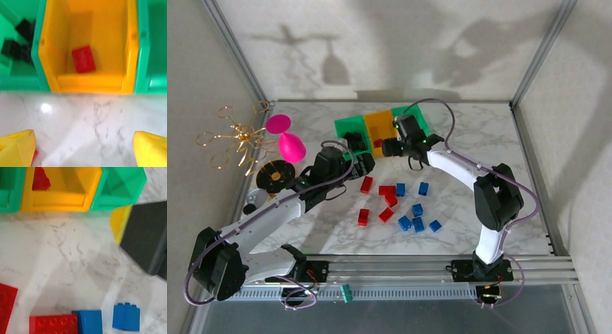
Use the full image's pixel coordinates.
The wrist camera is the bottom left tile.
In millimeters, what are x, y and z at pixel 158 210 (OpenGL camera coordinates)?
(53, 29, -148)

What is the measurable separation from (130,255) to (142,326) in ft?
0.894

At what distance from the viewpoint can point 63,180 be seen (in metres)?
0.351

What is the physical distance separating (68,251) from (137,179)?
0.195m

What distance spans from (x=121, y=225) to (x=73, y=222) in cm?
18.6

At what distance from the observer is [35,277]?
0.904 ft

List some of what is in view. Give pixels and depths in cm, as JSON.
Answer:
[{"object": "blue brick", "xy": [88, 325], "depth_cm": 27.2}]

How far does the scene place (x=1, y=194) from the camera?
22.8cm

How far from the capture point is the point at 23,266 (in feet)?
0.883

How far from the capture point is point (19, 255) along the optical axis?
0.270 metres

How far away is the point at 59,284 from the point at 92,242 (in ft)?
0.346

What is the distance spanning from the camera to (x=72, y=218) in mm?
347

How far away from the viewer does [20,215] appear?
0.286 m

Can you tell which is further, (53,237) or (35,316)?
(53,237)

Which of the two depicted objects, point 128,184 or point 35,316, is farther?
point 128,184

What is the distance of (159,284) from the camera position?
0.459 meters

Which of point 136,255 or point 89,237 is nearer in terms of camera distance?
point 136,255

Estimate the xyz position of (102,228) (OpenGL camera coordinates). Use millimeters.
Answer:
(37, 42, -390)
